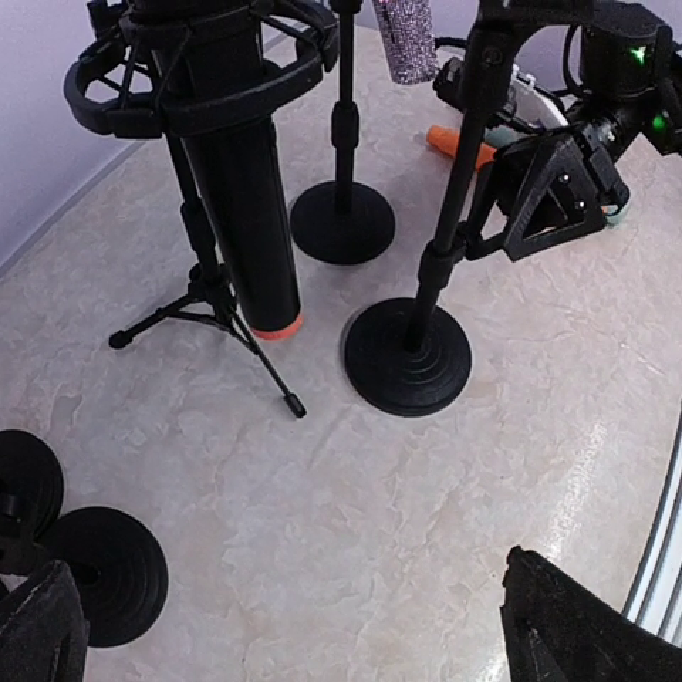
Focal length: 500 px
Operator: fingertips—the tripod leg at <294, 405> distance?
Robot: 0.313 m
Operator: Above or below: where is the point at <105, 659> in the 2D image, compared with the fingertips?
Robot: below
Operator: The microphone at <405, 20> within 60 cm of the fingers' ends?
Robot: yes
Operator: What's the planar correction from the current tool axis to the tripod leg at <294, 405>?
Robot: 0.008 m to the right, 0.138 m down
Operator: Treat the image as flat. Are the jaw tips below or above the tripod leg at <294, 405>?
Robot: below
